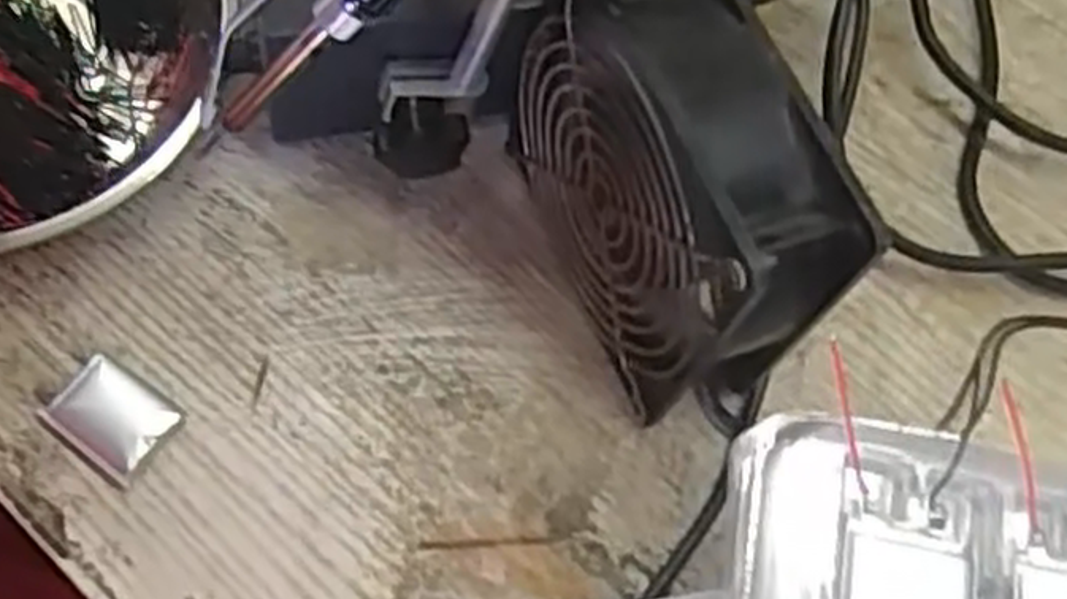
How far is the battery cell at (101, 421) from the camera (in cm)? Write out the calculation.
Endpoints: (69, 383), (153, 454)
True size ≈ 3.7 cm
Apparent size = sqrt((153 - 69)^2 + (454 - 383)^2) = 110 px
Focal length ≈ 1170 px
Depth = focal length * true size / apparent size = 1170 * 3.7 / 110 = 39.4 cm
